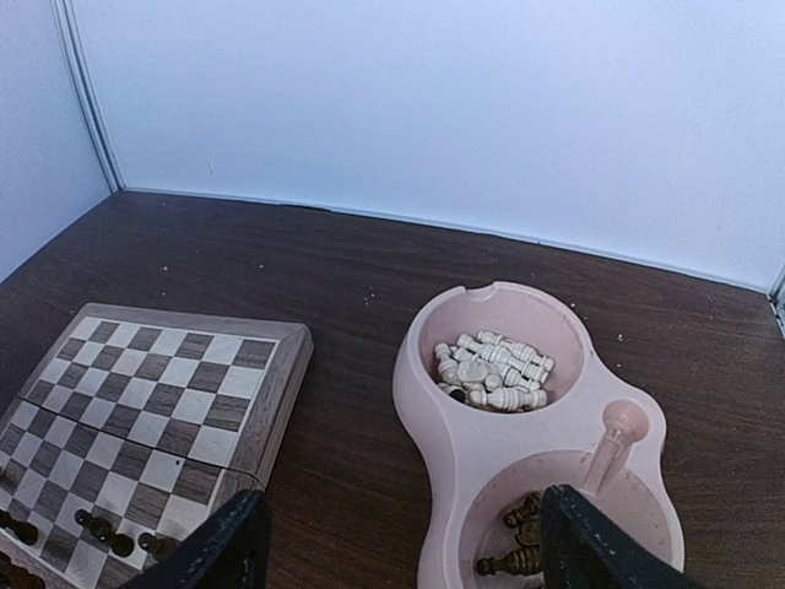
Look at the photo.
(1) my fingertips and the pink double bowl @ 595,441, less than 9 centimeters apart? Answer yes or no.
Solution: no
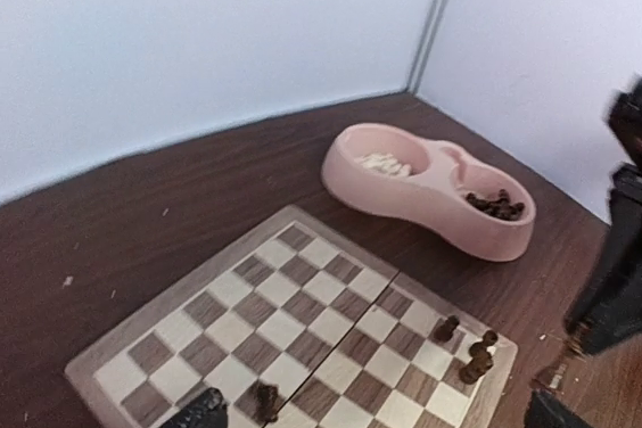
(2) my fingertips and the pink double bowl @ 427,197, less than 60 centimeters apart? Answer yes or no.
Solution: yes
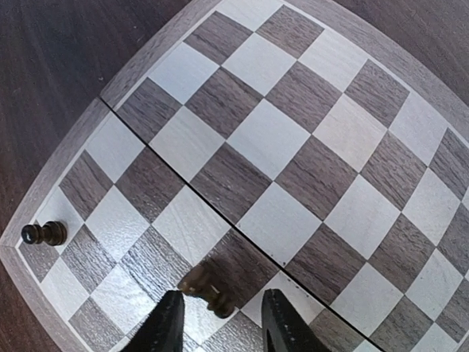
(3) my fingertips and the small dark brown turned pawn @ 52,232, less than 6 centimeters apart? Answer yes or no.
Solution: no
